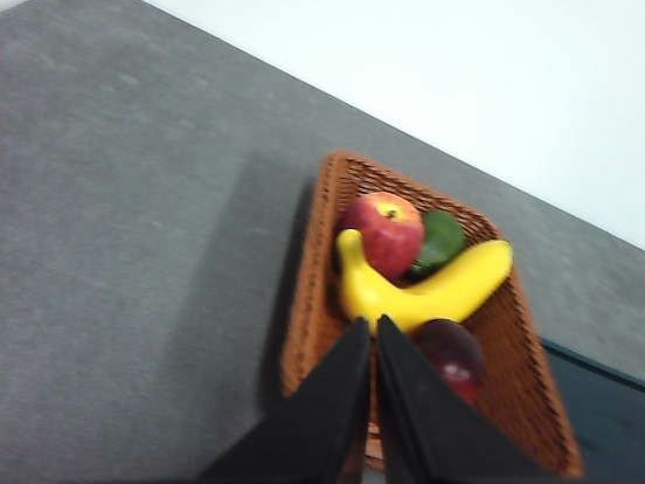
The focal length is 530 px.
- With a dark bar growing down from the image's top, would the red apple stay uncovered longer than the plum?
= no
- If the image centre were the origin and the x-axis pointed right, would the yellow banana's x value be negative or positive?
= positive
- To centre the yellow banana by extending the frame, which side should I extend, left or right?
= right
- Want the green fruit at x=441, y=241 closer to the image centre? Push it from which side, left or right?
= right
